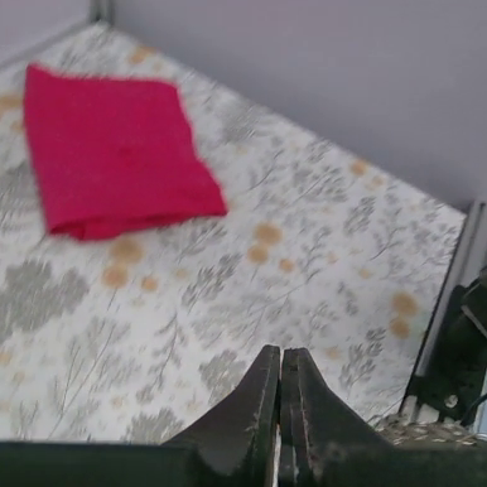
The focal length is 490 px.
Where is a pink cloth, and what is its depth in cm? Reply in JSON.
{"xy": [117, 165], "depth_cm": 63.0}
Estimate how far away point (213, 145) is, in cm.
72.9
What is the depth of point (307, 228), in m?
0.68
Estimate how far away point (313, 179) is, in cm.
74.4
